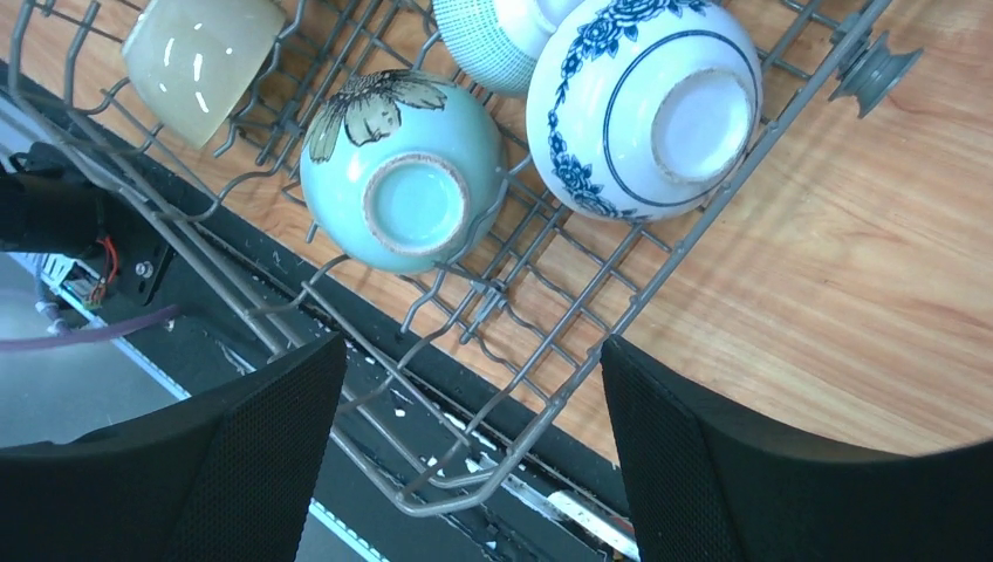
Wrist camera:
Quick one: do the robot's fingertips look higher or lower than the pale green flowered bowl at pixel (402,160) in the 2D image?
lower
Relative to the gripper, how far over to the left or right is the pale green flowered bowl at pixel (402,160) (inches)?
left by 1.4 in
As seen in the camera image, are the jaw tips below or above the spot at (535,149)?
below
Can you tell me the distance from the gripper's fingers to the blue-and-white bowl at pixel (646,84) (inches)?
about 5.1 in
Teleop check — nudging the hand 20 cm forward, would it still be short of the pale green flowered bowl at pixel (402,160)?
no
